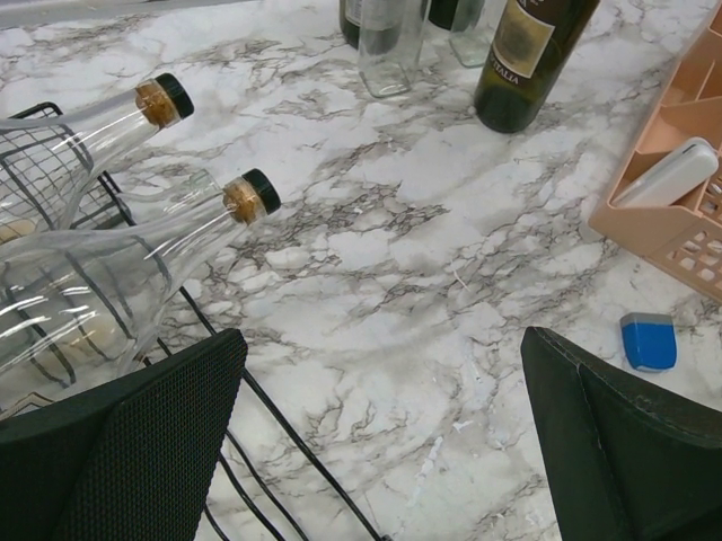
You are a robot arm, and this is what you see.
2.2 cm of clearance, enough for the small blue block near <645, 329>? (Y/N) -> N.
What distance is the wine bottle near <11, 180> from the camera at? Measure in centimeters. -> Depth: 31.2 cm.
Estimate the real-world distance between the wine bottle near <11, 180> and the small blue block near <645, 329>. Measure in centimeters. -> I get 51.1 cm.
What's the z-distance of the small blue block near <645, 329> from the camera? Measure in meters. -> Estimated at 0.453 m.
